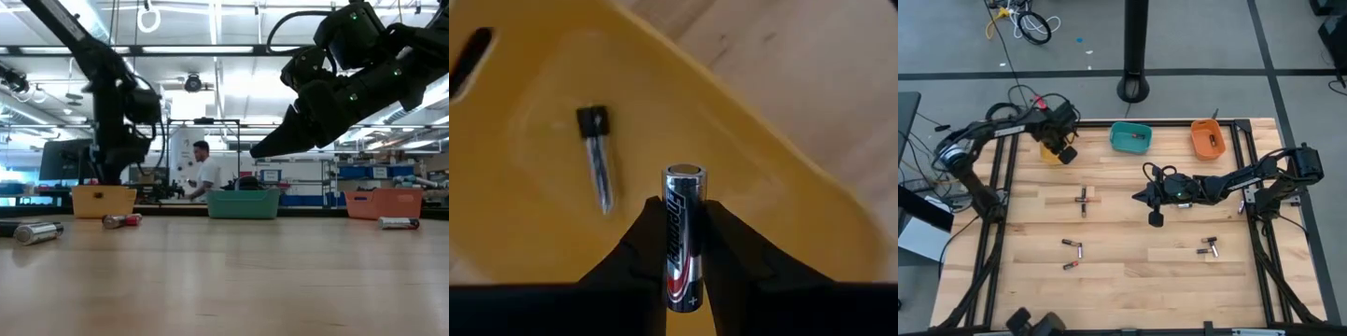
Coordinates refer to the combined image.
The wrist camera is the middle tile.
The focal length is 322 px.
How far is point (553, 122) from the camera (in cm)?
15.5
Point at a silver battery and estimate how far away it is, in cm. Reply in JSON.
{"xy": [684, 238], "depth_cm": 9.5}
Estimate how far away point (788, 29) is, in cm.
13.1
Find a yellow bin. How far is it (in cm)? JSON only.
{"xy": [799, 207], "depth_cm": 14.3}
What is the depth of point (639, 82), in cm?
14.4
